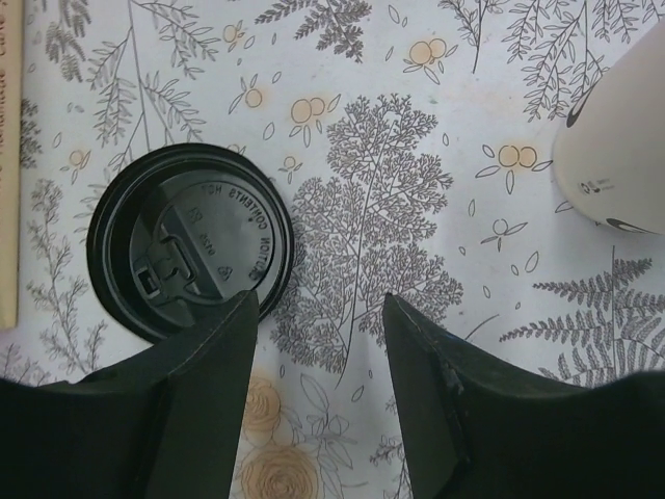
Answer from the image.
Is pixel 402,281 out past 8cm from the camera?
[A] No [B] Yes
B
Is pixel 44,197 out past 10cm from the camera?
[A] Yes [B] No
A
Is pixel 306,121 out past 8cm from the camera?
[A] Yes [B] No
A
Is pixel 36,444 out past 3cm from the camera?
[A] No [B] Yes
B
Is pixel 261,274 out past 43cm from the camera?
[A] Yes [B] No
B
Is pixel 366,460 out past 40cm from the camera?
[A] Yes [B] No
B
